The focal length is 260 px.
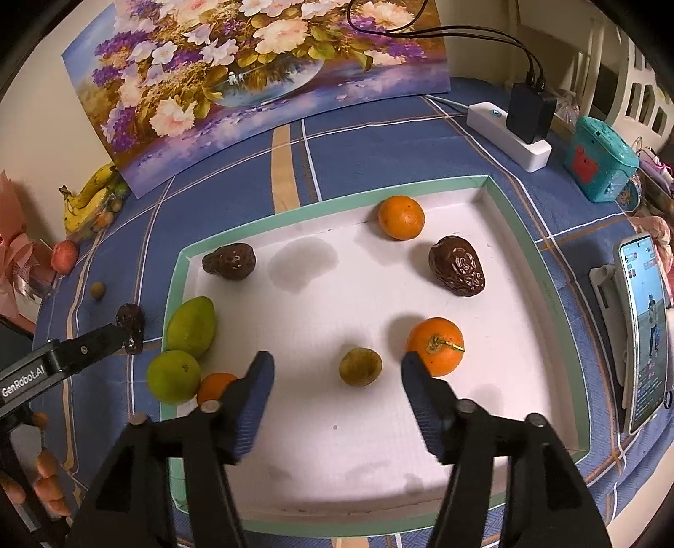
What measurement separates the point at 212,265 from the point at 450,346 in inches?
7.65

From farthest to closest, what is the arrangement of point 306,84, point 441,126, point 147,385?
point 306,84 → point 441,126 → point 147,385

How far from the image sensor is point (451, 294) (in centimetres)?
17.3

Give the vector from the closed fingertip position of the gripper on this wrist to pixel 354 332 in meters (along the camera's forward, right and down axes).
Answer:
(0.047, 0.012, -0.007)

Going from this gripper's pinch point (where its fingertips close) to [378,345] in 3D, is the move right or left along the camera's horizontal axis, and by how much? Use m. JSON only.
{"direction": "right", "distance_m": 0.027}

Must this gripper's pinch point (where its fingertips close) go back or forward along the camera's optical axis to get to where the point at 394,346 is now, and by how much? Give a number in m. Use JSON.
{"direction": "forward", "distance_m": 0.037}

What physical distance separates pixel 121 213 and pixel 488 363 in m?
0.602

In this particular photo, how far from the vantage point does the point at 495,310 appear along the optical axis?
160 millimetres

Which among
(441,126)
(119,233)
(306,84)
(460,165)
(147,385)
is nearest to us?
(147,385)

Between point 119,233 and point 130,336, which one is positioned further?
point 119,233

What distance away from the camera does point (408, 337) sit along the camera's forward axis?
0.494ft

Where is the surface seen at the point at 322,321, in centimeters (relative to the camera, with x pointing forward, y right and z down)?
(18.5, -0.9, 2.3)

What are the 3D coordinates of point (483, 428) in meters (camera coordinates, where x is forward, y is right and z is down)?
(0.061, 0.045, 0.042)

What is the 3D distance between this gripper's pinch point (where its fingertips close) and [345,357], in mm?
28

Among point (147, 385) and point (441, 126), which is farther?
point (441, 126)

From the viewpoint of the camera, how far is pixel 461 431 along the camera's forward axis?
66 mm

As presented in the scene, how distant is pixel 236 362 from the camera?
184mm

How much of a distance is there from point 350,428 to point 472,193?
0.212 meters

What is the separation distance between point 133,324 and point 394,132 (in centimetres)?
36.7

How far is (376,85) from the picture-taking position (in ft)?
0.971

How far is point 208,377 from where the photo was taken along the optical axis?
0.502 ft

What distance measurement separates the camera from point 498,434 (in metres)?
0.061

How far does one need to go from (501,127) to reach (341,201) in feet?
0.737

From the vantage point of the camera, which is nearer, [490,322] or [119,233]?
[490,322]

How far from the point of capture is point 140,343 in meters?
0.207

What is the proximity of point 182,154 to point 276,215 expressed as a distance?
0.289 meters

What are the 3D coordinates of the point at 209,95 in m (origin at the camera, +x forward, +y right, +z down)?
(0.266, -0.187, -0.286)
